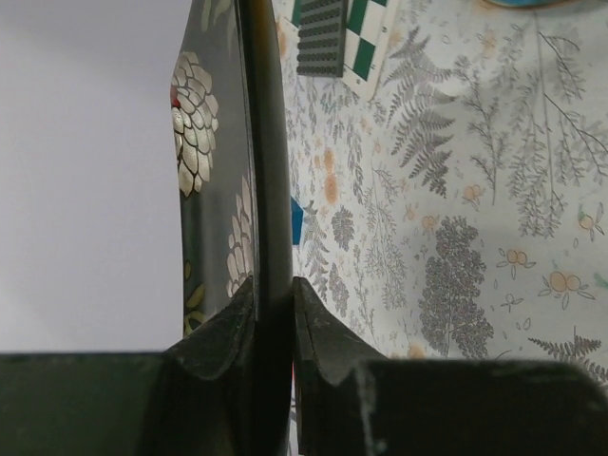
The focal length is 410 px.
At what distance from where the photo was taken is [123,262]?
63.7cm

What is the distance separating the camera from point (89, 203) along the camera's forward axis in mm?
616

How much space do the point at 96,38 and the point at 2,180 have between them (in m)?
0.257

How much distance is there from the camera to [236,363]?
0.071 metres

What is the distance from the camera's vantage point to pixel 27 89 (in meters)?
0.579

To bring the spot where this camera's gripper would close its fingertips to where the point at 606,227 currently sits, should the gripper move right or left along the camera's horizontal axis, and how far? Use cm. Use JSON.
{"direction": "right", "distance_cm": 18.2}

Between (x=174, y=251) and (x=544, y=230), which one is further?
(x=174, y=251)

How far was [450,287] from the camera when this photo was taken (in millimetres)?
362

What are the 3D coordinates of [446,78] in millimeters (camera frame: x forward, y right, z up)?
(346, 118, 125)

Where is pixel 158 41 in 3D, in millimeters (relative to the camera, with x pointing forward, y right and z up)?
(649, -236, 302)

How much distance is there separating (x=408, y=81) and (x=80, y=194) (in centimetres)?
50.2

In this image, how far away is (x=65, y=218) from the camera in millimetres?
603

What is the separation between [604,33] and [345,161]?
1.020 feet

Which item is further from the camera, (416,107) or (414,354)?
(414,354)

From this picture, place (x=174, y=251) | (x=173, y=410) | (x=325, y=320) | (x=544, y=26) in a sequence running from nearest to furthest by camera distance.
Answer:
(x=173, y=410)
(x=325, y=320)
(x=544, y=26)
(x=174, y=251)

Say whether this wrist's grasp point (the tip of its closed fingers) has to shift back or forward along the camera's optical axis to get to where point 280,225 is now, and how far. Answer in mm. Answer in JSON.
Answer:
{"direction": "back", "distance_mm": 44}

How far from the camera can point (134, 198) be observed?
2.104 feet

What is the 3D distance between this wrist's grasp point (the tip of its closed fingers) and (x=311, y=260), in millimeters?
504

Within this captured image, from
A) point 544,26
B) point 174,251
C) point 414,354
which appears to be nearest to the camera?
point 544,26

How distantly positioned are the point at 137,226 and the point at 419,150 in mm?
461

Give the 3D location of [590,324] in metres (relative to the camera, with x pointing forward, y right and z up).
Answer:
(0.252, 0.172, -0.058)

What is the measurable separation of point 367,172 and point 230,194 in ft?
0.969

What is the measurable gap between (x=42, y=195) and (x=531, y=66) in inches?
24.79

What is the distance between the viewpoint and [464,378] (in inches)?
1.32

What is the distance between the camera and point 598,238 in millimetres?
244

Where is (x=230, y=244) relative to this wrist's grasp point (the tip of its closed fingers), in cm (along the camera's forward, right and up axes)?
(5.9, -2.8, 1.2)

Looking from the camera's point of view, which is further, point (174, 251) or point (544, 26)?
point (174, 251)
